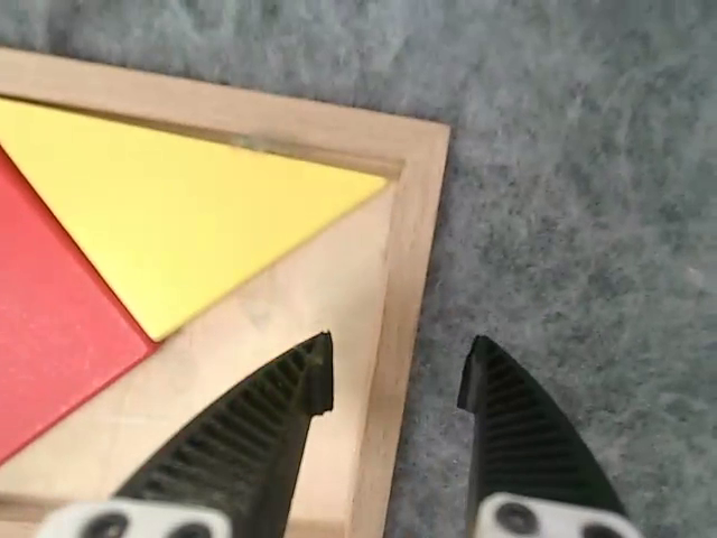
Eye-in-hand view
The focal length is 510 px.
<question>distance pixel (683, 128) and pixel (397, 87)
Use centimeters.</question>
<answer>8</answer>
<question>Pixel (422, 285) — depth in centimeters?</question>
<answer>13</answer>
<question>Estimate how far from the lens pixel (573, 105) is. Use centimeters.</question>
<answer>13</answer>
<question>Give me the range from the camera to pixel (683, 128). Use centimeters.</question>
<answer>13</answer>
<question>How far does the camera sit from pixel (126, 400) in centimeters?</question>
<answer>13</answer>
